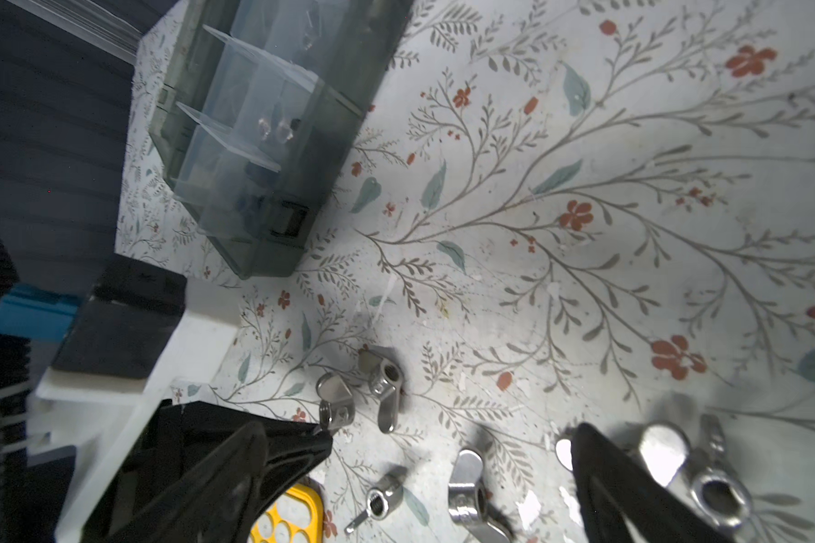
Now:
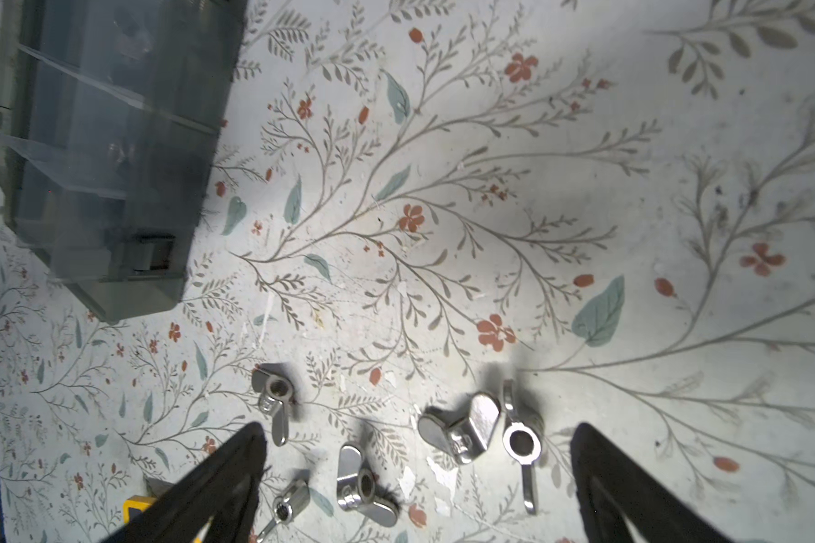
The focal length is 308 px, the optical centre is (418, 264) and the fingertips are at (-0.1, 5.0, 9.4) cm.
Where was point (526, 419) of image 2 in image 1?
[725, 470]
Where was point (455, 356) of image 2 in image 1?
[615, 375]
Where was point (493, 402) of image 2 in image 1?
[680, 438]
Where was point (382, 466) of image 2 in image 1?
[498, 484]
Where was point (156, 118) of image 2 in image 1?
[325, 95]
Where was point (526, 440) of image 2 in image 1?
[728, 496]
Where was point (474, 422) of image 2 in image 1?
[647, 457]
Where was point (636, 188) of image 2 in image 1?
out of view
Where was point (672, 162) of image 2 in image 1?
out of view
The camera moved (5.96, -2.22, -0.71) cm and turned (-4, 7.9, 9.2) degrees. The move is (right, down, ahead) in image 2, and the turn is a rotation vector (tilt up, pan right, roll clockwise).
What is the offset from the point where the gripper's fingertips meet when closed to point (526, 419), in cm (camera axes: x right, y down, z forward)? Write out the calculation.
Same point in image 1: (725, 470)
Lens distortion: small
Without the rotation = (725, 470) rotated by (4, -7.9, -9.2) degrees = (664, 379)
Parallax in x = 664 - 526 = 138 px
Pixels from centre = 664 - 418 = 246 px
Depth = (focal length * move right - pixels from centre * move ahead) / parallax = (308 * 5.96 - 246 * (-0.71)) / 138 = (1835.68 - (-174.66)) / 138 = 2010.34 / 138 = 14.6 cm
Right of the camera ~ 5.2 cm
Down from the camera ~ 6.9 cm
From the fingertips = (right, down, depth) - fingertips = (5.2, 6.9, 14.6) - (-0.1, 5.0, 9.4) = (5.3, 1.9, 5.2) cm
Would closing now pinch that exact spot? no
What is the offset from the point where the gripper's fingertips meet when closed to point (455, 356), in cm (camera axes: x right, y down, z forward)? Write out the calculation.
Same point in image 1: (615, 375)
Lens distortion: small
Without the rotation = (615, 375) rotated by (4, -7.9, -9.2) degrees = (569, 318)
Parallax in x = 569 - 455 = 114 px
Pixels from centre = 569 - 418 = 151 px
Depth = (focal length * move right - pixels from centre * move ahead) / parallax = (308 * 5.96 - 151 * (-0.71)) / 114 = (1835.68 - (-107.21)) / 114 = 1942.89 / 114 = 17.0 cm
Right of the camera ~ 2.0 cm
Down from the camera ~ 4.8 cm
From the fingertips = (right, down, depth) - fingertips = (2.0, 4.8, 17.0) - (-0.1, 5.0, 9.4) = (2.1, -0.2, 7.6) cm
Would closing now pinch that exact spot? no
